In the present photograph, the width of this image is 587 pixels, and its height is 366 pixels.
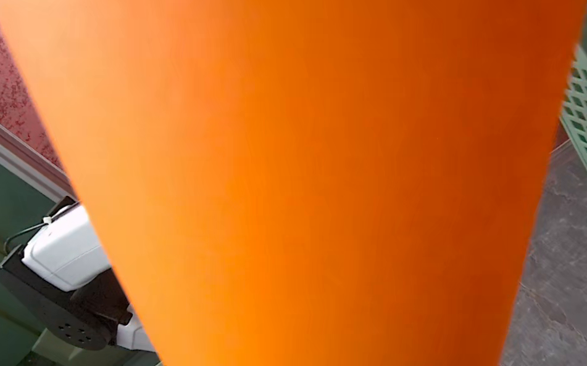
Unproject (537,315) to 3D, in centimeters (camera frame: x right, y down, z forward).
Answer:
(29.0, 14.7, 44.3)

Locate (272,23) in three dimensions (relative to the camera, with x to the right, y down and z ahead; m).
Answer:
(-0.002, -0.017, 0.050)

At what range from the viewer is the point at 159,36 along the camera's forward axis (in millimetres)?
54

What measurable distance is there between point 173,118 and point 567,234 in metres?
0.565

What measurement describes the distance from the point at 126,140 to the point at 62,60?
0.041ft

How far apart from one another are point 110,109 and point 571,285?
1.722 ft

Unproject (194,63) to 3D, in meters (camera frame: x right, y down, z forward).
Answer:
(-0.011, -0.013, 0.054)

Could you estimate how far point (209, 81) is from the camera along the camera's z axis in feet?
0.178

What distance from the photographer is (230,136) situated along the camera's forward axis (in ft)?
0.186

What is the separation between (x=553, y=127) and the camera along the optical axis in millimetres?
59

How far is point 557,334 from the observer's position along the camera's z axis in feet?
1.352

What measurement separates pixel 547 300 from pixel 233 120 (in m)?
0.517

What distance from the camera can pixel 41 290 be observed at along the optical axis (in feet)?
1.335

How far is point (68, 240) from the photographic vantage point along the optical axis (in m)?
0.370

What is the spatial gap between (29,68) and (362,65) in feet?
0.169

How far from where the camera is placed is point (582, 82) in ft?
1.204

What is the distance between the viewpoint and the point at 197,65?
0.054m
